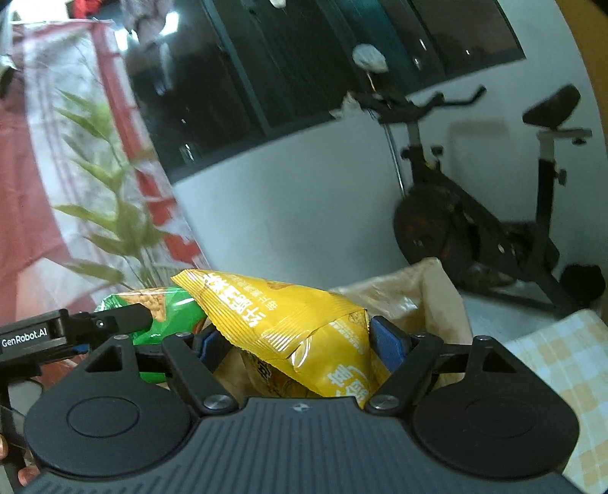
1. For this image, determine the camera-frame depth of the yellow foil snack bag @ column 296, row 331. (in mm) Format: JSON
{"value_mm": 107}
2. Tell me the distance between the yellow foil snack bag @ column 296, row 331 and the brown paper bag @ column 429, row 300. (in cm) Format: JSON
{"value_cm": 15}
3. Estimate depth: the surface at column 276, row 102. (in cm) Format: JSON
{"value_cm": 131}
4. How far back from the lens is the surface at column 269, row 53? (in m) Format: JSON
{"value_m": 1.27}
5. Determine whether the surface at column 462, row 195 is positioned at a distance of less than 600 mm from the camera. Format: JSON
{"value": false}
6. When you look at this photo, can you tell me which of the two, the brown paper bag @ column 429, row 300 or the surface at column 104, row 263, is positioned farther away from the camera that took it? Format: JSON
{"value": "surface at column 104, row 263"}
